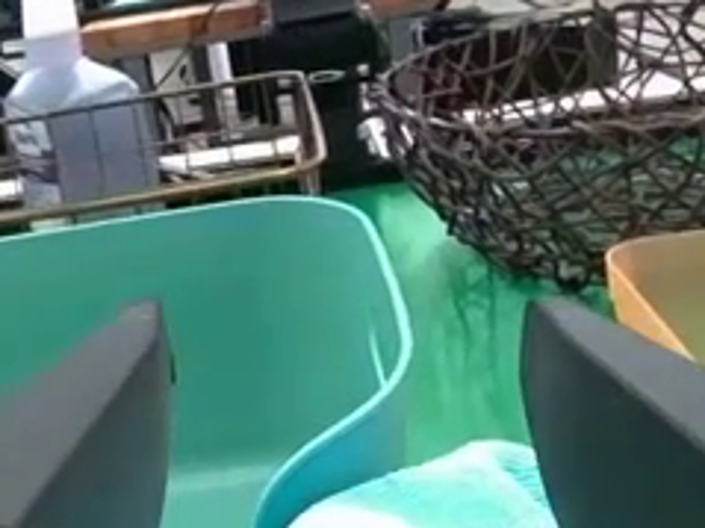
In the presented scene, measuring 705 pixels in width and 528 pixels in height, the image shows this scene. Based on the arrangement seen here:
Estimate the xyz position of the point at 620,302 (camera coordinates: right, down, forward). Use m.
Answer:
(0.114, 0.016, 0.427)

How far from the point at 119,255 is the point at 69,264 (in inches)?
0.86

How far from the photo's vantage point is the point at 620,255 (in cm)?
44.0

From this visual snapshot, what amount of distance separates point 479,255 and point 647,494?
53.6 cm

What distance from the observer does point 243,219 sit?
39.9 centimetres

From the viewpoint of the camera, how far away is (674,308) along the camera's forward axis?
445mm

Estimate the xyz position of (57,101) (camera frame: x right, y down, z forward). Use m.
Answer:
(-0.207, -0.113, 0.644)

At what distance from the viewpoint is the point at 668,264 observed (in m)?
0.444

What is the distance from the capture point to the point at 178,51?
221.8 cm

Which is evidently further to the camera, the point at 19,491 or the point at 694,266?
the point at 694,266

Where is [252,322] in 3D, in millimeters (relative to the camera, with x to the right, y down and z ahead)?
(-44, 25, 411)

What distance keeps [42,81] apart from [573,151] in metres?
0.373

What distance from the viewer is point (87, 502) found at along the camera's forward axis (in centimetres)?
6.9

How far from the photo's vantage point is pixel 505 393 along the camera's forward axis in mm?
461

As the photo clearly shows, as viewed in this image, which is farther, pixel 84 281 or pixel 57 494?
pixel 84 281

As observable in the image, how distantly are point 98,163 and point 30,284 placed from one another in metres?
0.262

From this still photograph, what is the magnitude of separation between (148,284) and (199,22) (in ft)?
6.036

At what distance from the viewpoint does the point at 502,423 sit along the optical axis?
1.444ft

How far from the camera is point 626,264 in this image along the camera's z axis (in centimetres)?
44.2

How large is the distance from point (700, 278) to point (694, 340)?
0.028m

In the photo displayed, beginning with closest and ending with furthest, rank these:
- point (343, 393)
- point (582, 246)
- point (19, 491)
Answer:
point (19, 491)
point (343, 393)
point (582, 246)

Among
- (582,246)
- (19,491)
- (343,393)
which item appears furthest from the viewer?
(582,246)
